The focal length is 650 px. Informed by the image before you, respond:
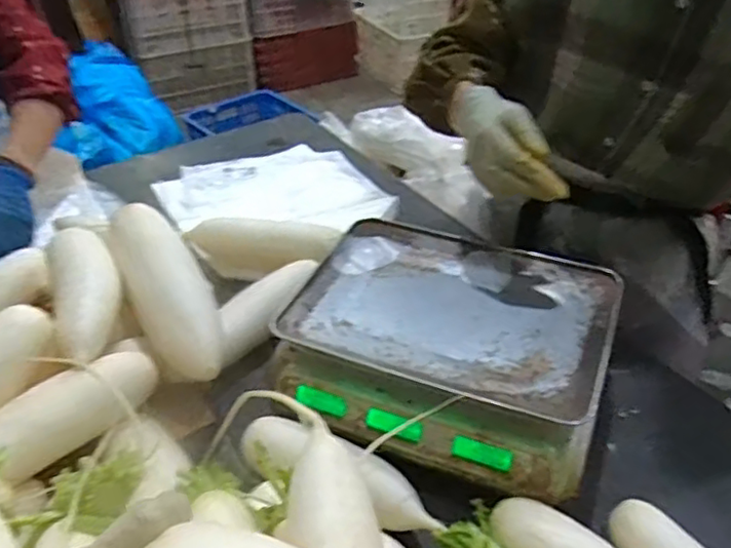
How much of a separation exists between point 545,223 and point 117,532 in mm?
775

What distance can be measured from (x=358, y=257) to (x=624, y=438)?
1.196 feet

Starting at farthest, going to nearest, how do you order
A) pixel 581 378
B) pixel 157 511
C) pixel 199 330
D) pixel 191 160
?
pixel 191 160 > pixel 199 330 > pixel 581 378 > pixel 157 511

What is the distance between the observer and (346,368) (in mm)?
682

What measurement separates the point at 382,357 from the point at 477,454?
133 millimetres

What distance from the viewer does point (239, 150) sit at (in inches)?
52.84

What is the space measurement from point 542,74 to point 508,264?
29.9 centimetres

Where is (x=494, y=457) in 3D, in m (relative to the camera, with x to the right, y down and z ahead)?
(0.123, 0.175, 0.619)

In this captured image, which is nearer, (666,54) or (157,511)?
(157,511)

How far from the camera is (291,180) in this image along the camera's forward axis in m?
1.146

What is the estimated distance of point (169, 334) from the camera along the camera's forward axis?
710 millimetres

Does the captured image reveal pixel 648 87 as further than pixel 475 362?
Yes

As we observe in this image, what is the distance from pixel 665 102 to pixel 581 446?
0.419 meters

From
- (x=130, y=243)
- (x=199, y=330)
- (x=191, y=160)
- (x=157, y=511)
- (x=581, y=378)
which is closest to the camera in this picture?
(x=157, y=511)

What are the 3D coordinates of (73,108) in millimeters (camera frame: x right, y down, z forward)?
(-464, -264, 1058)

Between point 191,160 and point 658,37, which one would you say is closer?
point 658,37

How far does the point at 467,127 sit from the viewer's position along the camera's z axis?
2.491 feet

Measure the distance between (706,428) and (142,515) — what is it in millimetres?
646

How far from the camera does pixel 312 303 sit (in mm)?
729

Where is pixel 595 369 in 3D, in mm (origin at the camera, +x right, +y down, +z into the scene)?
(228, 95, 640)

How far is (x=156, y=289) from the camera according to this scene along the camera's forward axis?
748 millimetres

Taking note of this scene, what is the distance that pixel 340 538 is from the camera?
0.431 metres

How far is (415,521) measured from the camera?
596 mm
